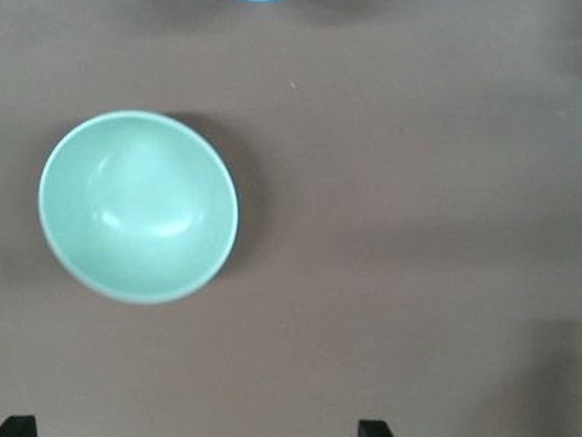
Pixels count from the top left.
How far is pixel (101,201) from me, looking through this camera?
0.406 meters

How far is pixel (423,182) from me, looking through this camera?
0.420 meters

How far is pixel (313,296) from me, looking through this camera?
0.452 meters

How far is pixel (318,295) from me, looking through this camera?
0.451 meters

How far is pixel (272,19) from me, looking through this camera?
0.376 meters

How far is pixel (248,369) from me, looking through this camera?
0.476 meters

